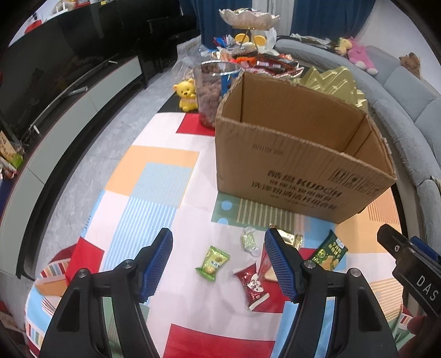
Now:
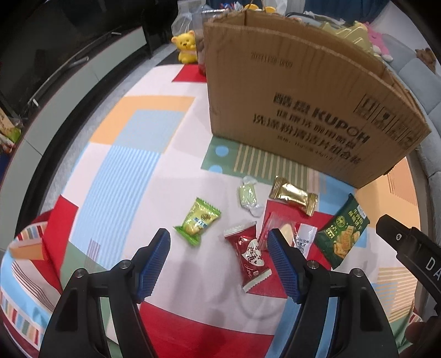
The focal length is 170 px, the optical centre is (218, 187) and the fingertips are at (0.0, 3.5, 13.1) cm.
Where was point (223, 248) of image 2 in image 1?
[232, 281]
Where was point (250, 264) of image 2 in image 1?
[253, 291]
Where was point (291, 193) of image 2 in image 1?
[281, 236]
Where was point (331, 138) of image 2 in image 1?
[312, 195]
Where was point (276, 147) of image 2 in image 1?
[269, 201]
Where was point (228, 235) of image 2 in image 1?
[236, 272]
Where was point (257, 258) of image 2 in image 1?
[258, 286]
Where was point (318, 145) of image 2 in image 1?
[302, 200]
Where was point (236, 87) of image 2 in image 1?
[239, 164]
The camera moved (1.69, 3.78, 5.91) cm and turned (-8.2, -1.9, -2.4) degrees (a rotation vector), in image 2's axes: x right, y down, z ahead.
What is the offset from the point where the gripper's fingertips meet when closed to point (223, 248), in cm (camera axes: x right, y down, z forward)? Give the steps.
Same point in image 1: (232, 281)
Lens distortion: too large to triangulate
Depth ≈ 16.8 cm
Right of the camera ≈ 0.5 cm
Down from the camera ≈ 6.4 cm
Offset = (right, down, depth) − fingertips = (0.5, 6.4, 16.8) − (0.0, 3.5, 13.1) = (0.5, 2.9, 3.7) cm
Is that point where the fingertips would close? no
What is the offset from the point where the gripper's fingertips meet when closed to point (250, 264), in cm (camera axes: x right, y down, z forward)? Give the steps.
Same point in image 1: (253, 291)
Lens distortion: too large to triangulate
Depth ≈ 14.3 cm
Right of the camera ≈ 2.9 cm
Down from the camera ≈ 7.1 cm
Offset = (right, down, depth) − fingertips = (2.9, 7.1, 14.3) − (0.0, 3.5, 13.1) = (2.9, 3.6, 1.2) cm
Is that point where the fingertips would close? no
